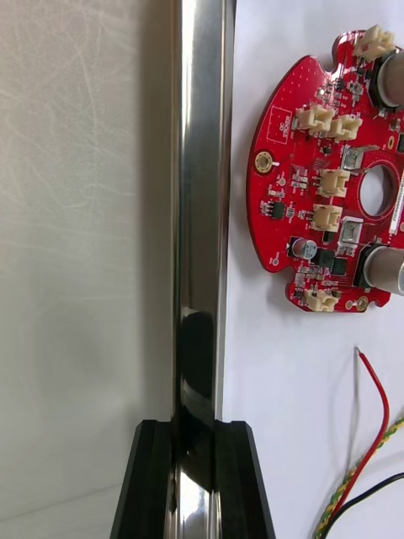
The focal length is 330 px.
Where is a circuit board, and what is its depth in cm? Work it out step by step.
Position in the image: (290, 173)
Edge pixels: (325, 71), (325, 310)
Apparent size = 310 - 71 = 239 px
True size: about 8.5 cm
Distance from the camera = focal length * true size / apparent size = 330 * 8.5 / 239 = 11.7 cm
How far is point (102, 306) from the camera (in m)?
0.10
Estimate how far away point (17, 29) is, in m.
0.08
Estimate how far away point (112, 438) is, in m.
0.12
